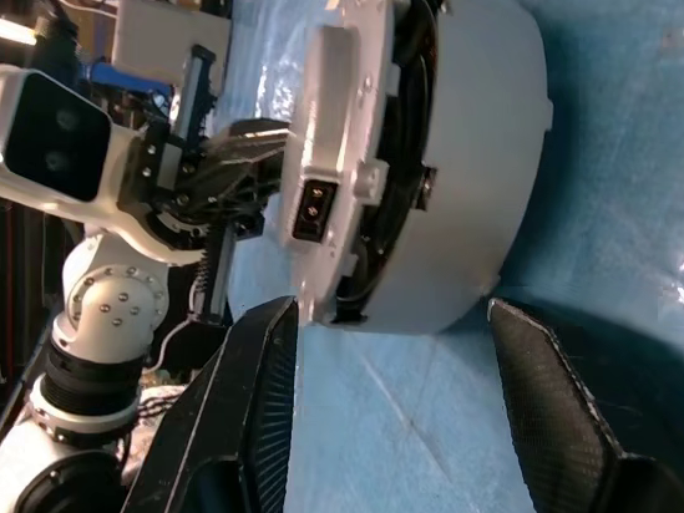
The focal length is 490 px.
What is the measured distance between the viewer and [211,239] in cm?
21.5

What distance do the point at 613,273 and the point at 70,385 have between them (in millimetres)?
301

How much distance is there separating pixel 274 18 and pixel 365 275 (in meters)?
0.396

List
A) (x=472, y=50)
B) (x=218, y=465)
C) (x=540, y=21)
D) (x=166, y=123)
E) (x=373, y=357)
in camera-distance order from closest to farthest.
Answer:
1. (x=218, y=465)
2. (x=472, y=50)
3. (x=540, y=21)
4. (x=373, y=357)
5. (x=166, y=123)

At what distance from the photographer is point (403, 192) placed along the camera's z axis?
0.095m

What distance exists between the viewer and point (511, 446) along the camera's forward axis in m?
0.104

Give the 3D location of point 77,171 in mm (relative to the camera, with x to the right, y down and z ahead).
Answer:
(-103, -33, 191)

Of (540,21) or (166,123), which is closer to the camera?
(540,21)

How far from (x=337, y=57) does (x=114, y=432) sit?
299 mm

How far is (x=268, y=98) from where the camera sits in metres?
0.414

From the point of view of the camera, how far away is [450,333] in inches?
5.16

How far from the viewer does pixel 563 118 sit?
0.103 m

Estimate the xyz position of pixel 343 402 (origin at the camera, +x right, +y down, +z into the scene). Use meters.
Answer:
(0.001, 0.058, 0.193)

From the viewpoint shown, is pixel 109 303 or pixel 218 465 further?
pixel 109 303

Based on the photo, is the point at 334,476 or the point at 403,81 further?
the point at 334,476

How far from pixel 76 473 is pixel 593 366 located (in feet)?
1.068

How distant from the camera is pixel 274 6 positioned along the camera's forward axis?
0.438 metres

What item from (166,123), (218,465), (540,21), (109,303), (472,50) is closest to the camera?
(218,465)

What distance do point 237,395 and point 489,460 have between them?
7.0cm

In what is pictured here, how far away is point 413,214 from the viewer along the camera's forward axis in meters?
0.092

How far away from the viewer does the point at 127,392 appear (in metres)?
0.311

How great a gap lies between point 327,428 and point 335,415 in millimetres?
11

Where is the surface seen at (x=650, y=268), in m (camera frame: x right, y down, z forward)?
(0.051, 0.002, 0.081)
